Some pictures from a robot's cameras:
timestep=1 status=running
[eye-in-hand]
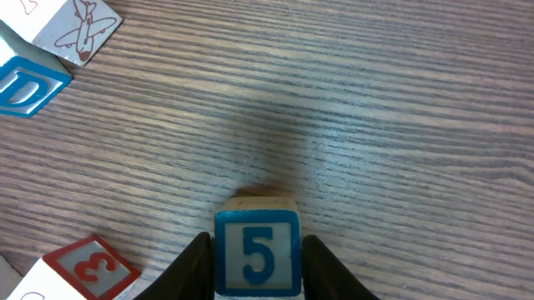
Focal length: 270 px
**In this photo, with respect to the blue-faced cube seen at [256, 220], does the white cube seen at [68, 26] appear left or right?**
left

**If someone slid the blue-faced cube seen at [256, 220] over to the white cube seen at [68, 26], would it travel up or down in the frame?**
up

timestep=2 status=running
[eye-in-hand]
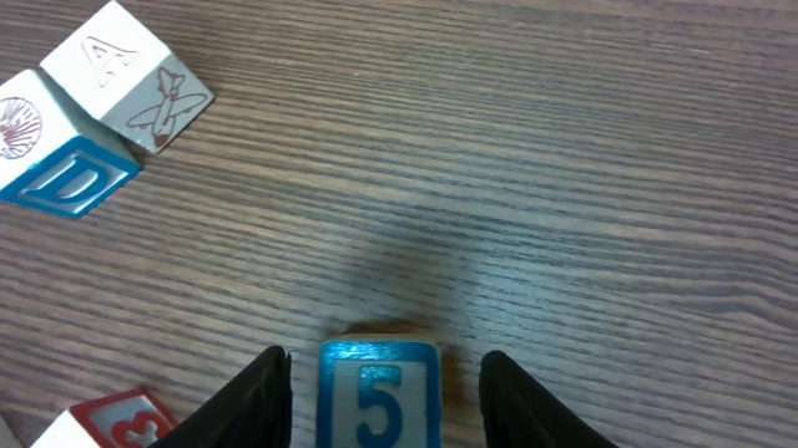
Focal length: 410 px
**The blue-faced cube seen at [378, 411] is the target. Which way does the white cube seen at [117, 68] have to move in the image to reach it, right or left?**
right

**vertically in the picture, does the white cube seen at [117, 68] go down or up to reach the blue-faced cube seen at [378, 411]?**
down

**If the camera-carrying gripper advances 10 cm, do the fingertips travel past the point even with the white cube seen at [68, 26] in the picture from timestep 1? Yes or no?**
yes

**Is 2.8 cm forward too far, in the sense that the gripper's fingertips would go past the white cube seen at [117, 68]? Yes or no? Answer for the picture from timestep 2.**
no

